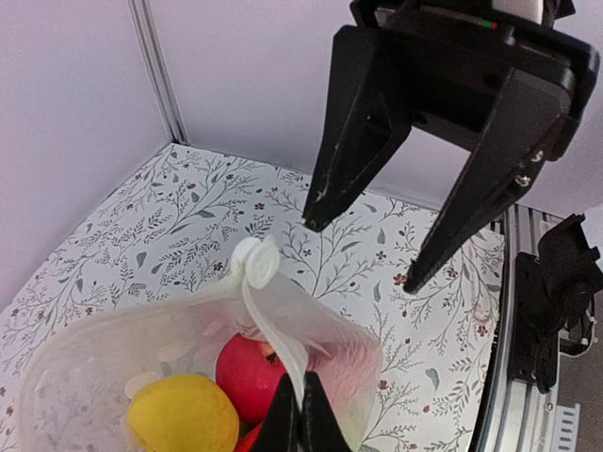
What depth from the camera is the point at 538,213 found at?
0.46 m

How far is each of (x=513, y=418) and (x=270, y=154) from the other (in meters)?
0.62

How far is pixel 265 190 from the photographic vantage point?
544 mm

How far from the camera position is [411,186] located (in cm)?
55.1

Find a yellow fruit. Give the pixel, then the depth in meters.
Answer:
[183, 413], 0.163 meters

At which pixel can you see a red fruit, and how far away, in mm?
(247,369), 203 mm

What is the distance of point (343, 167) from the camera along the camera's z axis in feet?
0.39

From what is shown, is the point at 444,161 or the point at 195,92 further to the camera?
the point at 195,92

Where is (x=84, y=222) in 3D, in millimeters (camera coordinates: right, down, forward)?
(-415, 1, 529)

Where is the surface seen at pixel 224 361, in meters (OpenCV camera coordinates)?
(-0.053, 0.100, 0.212)

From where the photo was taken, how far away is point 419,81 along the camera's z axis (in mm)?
120

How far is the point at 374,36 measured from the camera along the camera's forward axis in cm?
10.0

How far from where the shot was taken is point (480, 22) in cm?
8.3

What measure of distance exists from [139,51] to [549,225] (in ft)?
2.80

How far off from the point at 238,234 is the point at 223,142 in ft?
0.99

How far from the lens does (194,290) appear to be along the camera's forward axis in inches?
16.30

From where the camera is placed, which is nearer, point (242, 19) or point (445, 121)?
point (445, 121)

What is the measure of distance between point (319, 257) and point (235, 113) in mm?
363

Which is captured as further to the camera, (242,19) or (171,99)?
(171,99)
